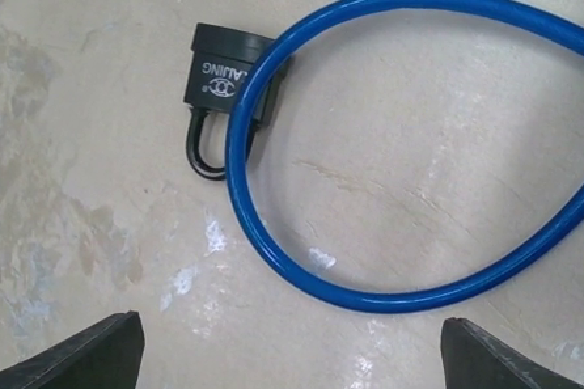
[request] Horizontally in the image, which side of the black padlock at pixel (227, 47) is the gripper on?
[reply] Right
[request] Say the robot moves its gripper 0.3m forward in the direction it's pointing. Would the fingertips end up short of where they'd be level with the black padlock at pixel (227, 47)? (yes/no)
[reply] No
